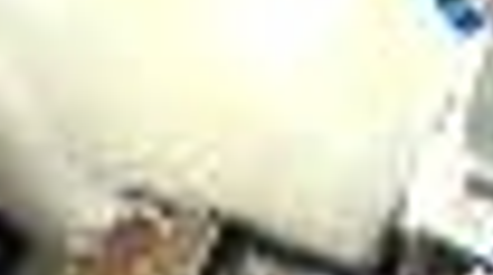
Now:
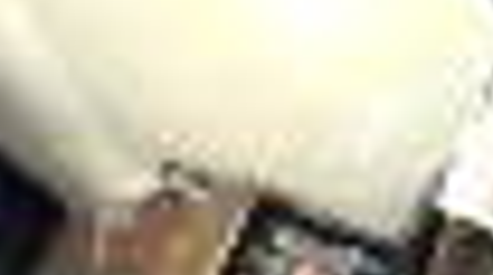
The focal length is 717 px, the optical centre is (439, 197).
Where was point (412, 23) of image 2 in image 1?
[372, 48]
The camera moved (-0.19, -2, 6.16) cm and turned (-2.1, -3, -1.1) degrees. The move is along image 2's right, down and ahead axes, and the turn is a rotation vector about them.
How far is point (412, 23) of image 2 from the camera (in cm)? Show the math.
Same point in image 1: (372, 48)
Lens distortion: small
Without the rotation = (372, 48) rotated by (2.1, 3, 1.1) degrees = (412, 20)
Parallax in y = 20 − 23 = -3 px, too small to triangulate
Depth by eye ≈ 126.3 cm
